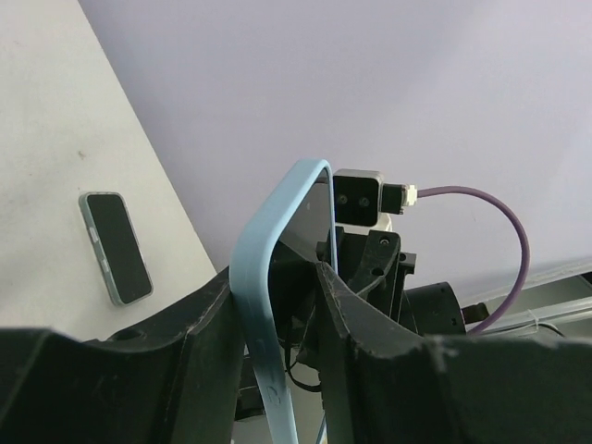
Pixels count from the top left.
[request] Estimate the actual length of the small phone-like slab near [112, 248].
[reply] 15.0 centimetres
